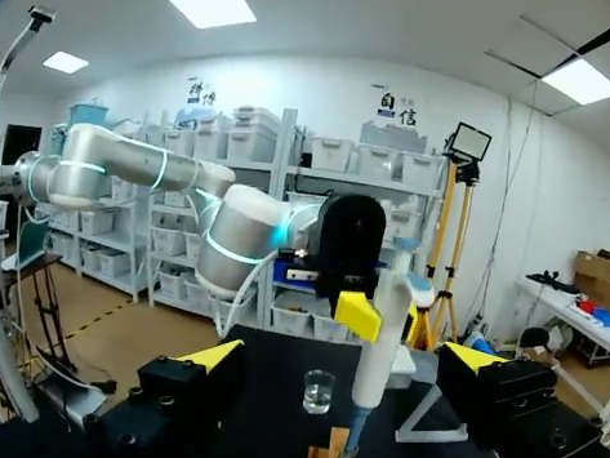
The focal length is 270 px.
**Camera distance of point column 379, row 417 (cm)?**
Its depth is about 48 cm.

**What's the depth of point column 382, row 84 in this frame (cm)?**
The depth is 223 cm.

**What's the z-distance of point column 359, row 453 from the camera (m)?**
Its depth is about 0.37 m.

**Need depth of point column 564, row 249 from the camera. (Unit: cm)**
Approximately 201 cm.

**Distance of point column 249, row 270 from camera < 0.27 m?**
No

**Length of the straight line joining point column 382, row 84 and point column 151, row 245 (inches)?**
Somewhere around 102 in.

